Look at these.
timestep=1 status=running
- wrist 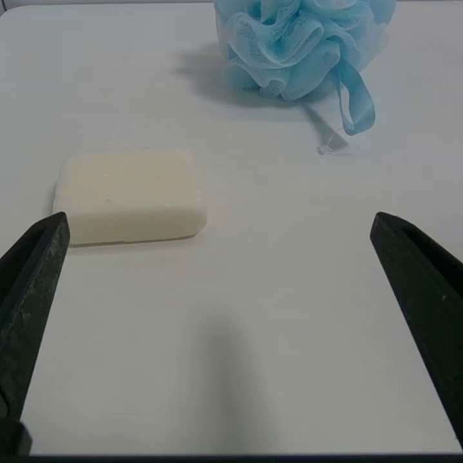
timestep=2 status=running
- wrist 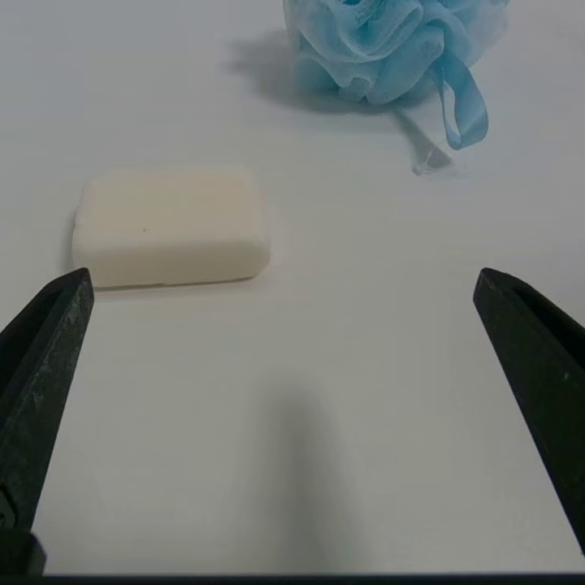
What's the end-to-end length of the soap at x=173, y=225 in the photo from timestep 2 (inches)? 3.3 inches.
